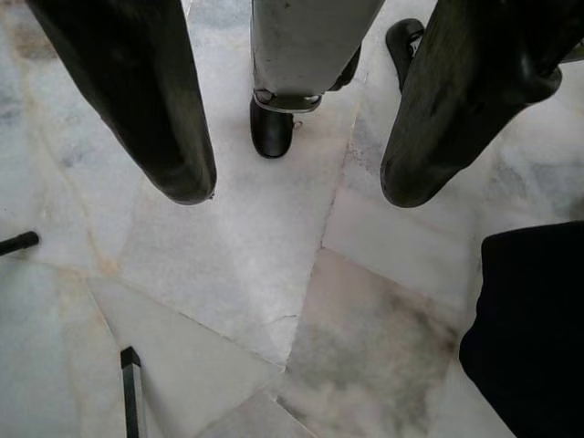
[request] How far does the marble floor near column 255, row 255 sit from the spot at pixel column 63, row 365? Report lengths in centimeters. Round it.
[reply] Roughly 36 cm.
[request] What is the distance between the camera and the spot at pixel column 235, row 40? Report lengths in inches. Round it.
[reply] The depth is 23 in.
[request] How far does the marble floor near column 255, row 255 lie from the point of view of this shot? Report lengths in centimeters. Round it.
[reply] Close to 60 cm.
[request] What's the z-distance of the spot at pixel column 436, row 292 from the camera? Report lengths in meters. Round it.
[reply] About 0.63 m.
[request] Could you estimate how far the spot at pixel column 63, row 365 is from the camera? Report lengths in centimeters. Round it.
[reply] Maybe 58 cm.
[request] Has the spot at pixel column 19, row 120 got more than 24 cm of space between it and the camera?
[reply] Yes.
